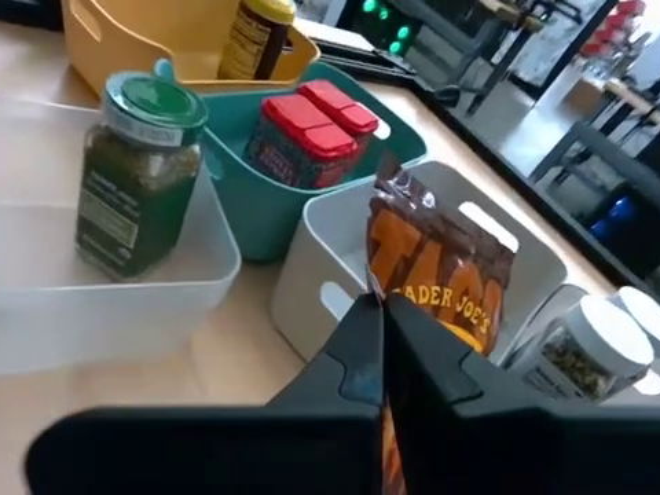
camera depth of point (524, 145) (inches) = 156
point-to-point distance point (524, 145)–point (590, 237) (inches) = 147
point (17, 107) distance from viewpoint (inches) = 10
sensor-to-point (184, 206) distance (inches) = 10
